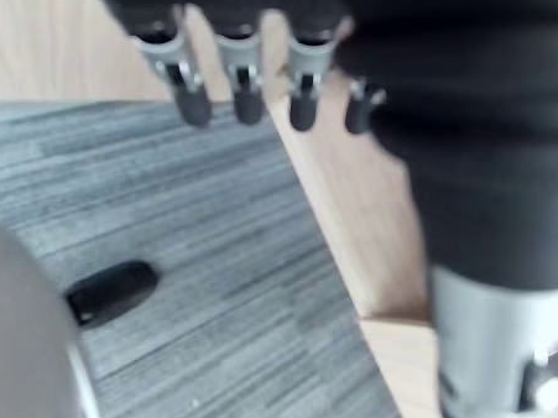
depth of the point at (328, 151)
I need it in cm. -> It's about 64.4 centimeters away.
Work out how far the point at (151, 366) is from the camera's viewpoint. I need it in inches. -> Somewhere near 21.3 inches.
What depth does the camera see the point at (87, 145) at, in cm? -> The depth is 55.9 centimeters.
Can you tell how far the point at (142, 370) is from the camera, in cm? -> 53.5 centimeters or so.
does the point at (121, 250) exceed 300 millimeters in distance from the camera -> yes
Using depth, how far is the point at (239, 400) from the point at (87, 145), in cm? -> Straight line: 43.6 centimeters.
